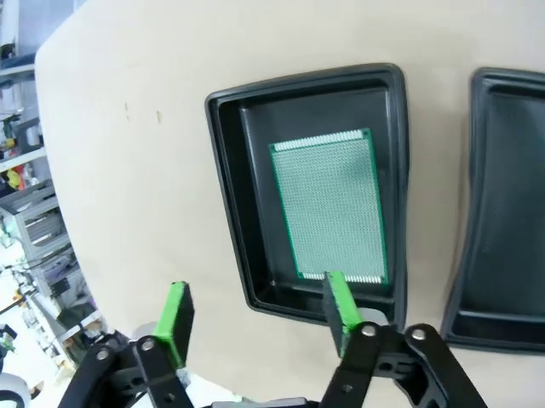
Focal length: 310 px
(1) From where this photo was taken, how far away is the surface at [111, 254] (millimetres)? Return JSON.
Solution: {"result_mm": 442}
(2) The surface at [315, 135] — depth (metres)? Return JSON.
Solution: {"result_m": 0.215}
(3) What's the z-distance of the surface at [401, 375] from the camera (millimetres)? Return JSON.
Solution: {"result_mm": 89}
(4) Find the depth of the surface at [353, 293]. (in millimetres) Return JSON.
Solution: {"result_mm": 246}
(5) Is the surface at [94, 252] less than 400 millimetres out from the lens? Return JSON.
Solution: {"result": false}
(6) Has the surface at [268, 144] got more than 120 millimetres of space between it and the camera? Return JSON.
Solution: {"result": true}
